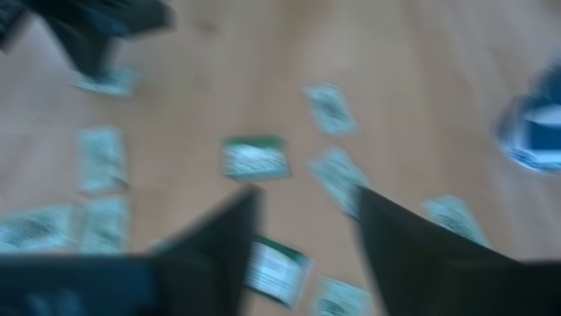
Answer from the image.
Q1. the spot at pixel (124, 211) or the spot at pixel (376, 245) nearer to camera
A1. spot at pixel (376, 245)

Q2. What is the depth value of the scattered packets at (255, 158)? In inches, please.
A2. 10.1

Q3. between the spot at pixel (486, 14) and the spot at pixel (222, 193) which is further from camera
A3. spot at pixel (486, 14)

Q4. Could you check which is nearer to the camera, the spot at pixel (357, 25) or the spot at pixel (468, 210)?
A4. spot at pixel (468, 210)

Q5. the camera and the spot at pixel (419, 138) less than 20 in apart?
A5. Yes.

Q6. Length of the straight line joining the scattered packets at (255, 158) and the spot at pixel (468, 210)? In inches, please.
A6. 7.5

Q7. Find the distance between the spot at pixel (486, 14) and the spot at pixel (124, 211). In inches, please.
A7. 19.3

